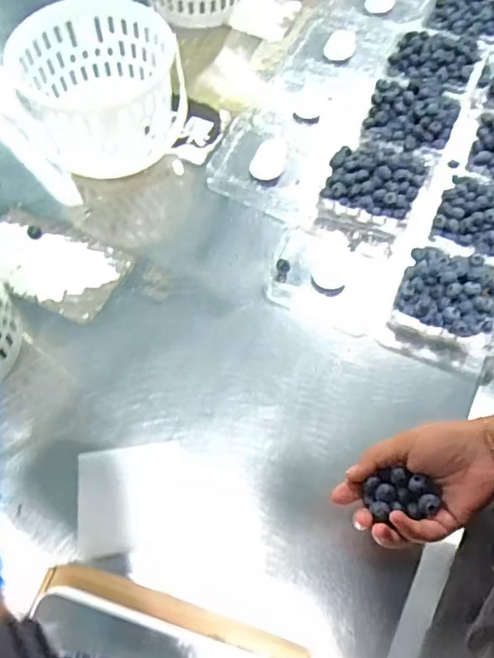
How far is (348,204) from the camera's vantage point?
2.115 feet

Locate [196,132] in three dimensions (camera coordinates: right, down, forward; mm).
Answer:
(-66, -259, 757)

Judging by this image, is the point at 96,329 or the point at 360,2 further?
the point at 360,2

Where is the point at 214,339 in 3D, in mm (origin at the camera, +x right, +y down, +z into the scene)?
(-34, 11, 605)

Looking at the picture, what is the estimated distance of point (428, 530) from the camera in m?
0.416

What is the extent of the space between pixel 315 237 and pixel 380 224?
7.7 cm

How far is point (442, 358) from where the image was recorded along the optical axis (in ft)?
1.944

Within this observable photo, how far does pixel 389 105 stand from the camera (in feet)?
2.310

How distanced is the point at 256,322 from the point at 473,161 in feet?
1.078

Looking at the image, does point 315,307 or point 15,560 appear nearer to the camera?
point 15,560

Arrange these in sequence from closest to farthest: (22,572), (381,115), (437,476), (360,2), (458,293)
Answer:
(437,476)
(22,572)
(458,293)
(381,115)
(360,2)

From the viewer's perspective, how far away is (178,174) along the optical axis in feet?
2.393

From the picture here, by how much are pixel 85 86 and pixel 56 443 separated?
49.1 cm

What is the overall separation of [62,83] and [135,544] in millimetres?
595

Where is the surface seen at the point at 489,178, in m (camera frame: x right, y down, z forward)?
(0.284, -0.177, 0.667)

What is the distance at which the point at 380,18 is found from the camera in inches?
33.42

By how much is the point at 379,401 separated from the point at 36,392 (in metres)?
0.347

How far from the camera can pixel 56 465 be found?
0.539m

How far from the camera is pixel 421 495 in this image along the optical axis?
42.9 centimetres

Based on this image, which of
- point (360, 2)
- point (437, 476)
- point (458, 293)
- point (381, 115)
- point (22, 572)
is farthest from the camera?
point (360, 2)

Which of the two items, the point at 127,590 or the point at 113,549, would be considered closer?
the point at 127,590

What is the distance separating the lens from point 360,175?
0.652 meters

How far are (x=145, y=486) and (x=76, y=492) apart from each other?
0.062m
